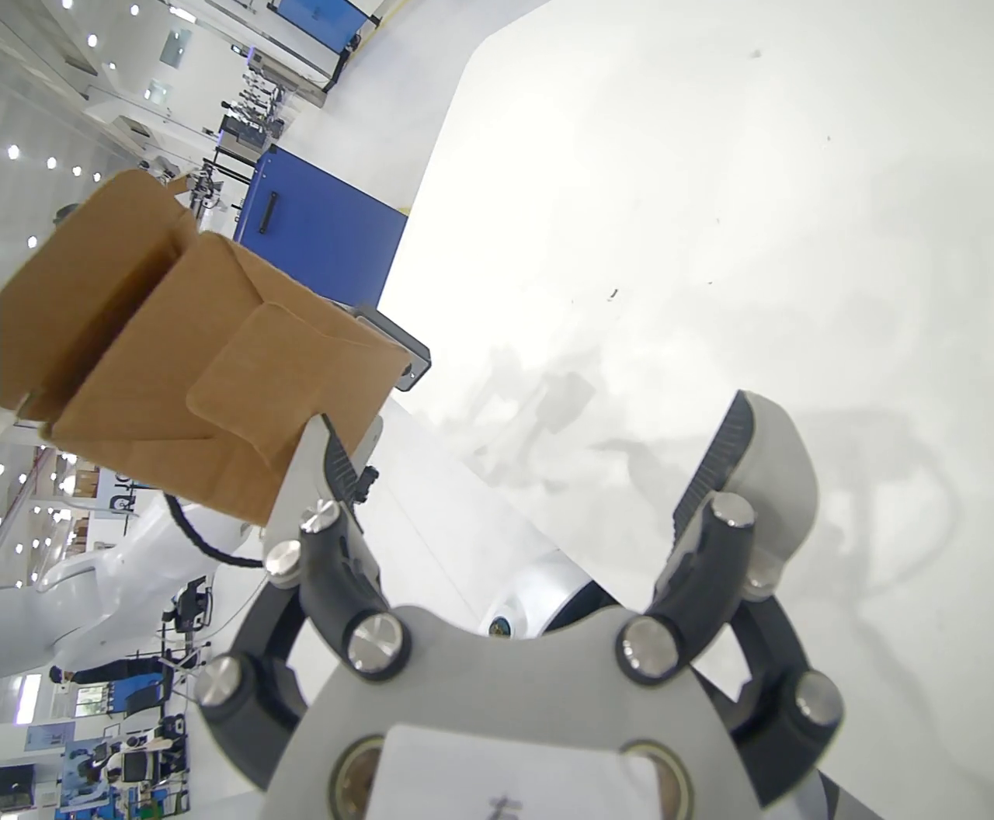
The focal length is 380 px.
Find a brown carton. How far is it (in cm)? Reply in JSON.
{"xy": [198, 402], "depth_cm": 11.4}
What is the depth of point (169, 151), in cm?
469.0
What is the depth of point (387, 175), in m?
2.756
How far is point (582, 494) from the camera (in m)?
0.292
